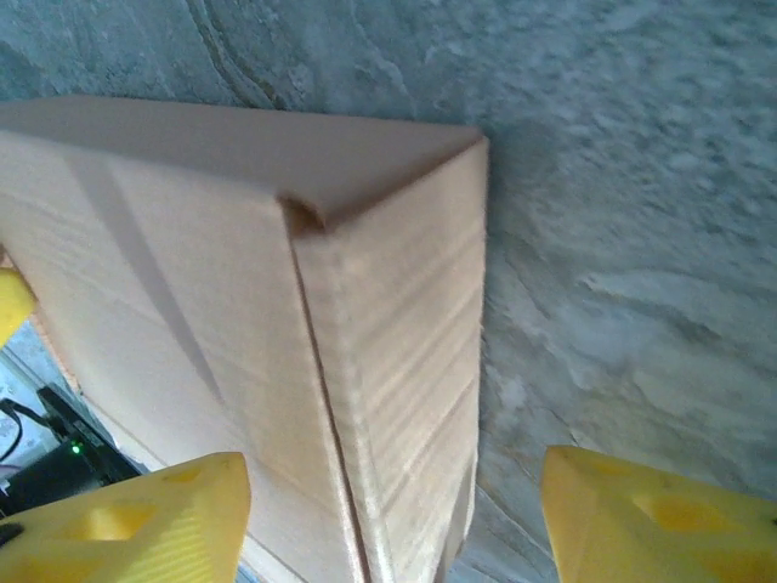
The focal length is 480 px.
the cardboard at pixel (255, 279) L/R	left
